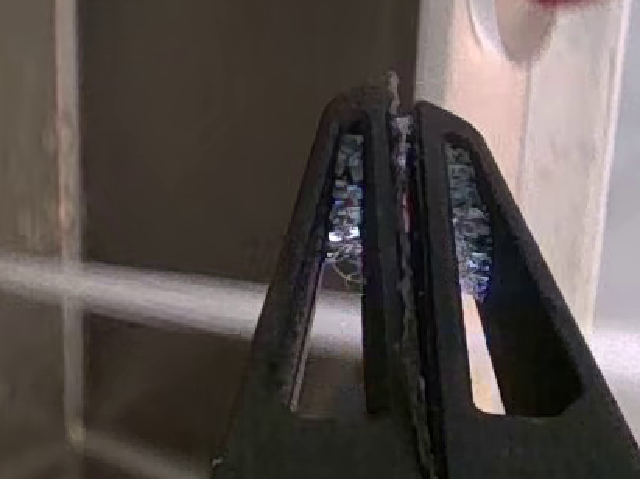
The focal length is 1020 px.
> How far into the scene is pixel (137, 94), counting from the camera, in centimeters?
50 cm
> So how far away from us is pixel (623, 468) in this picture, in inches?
3 in
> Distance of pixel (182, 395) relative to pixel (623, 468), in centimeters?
48 cm
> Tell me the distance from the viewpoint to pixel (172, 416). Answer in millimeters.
550 mm
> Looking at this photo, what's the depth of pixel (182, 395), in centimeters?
54 cm
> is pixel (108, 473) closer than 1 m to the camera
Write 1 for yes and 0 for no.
1
